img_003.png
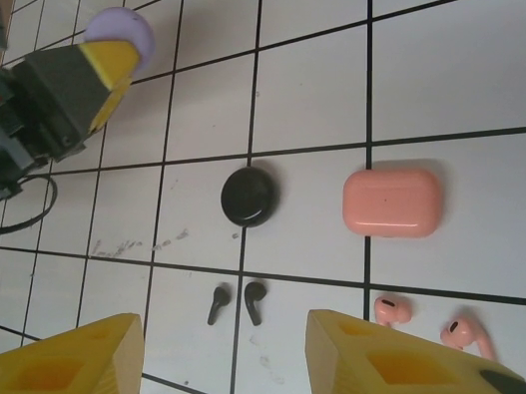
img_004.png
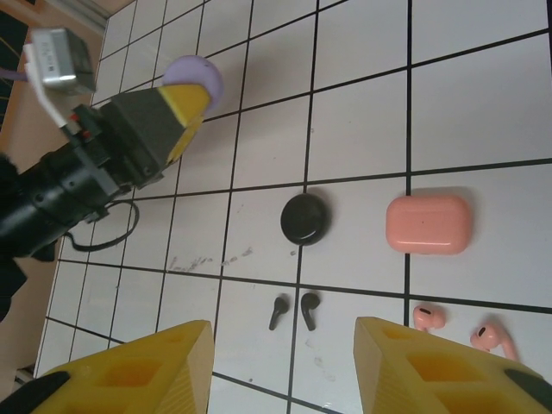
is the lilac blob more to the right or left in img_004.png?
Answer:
left
